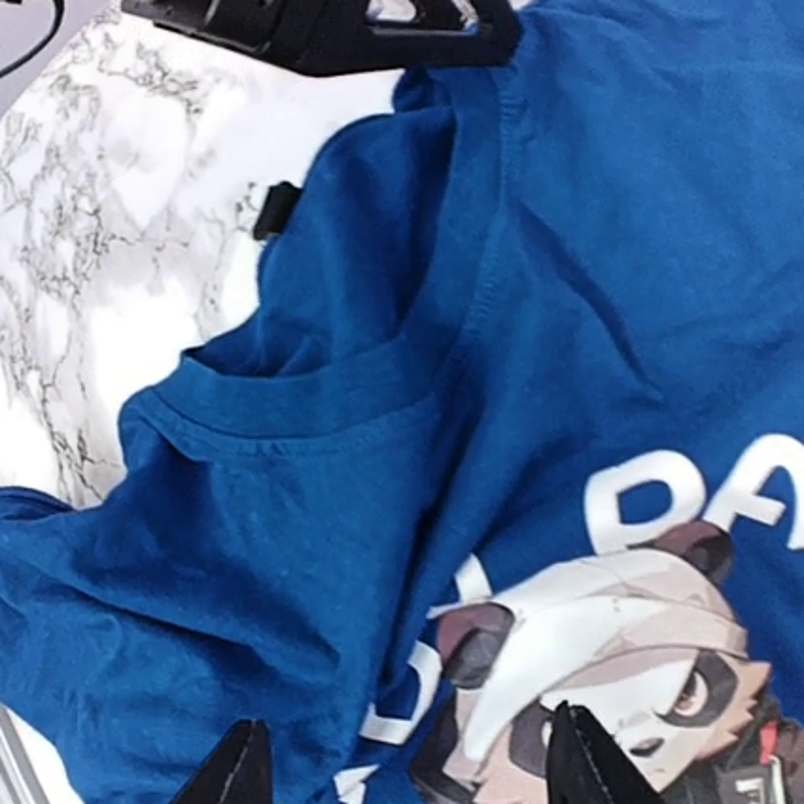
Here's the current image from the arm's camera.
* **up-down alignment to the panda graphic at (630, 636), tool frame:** down 2.6cm
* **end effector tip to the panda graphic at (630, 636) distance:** 8.0cm
